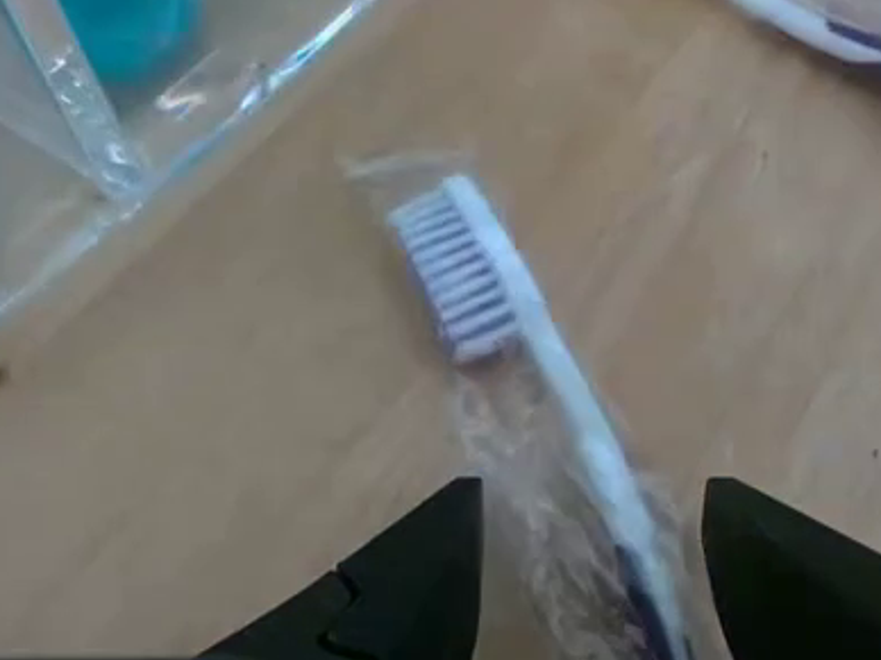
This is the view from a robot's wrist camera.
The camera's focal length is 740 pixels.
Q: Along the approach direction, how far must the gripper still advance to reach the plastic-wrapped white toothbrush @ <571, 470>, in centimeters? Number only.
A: 0.7
